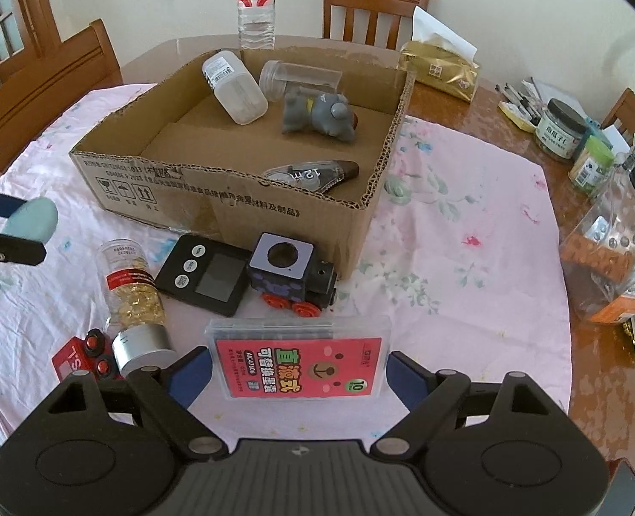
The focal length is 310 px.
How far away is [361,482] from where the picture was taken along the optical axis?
45 millimetres

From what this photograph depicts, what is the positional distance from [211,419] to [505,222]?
302mm

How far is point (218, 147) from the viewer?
11.21 inches

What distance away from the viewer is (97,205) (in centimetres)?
26.0

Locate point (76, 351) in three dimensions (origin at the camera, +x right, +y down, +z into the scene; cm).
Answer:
(-15.7, 5.8, 15.5)

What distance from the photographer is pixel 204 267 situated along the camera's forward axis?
0.219 m

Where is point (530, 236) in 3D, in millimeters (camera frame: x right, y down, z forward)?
(213, -25, 264)

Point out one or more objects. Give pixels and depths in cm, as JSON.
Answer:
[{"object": "table", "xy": [459, 112], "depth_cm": 39.8}]

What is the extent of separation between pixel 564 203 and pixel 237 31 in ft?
4.508

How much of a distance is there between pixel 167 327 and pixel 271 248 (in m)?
0.095

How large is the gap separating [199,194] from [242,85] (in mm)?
152

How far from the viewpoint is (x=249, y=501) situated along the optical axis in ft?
0.128

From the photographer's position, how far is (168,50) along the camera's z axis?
0.541 meters

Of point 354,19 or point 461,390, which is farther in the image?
point 354,19

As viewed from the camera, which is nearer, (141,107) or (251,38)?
(141,107)

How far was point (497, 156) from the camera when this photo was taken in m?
0.335

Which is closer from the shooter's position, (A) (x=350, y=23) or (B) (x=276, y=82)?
(B) (x=276, y=82)

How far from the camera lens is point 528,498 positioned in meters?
0.033
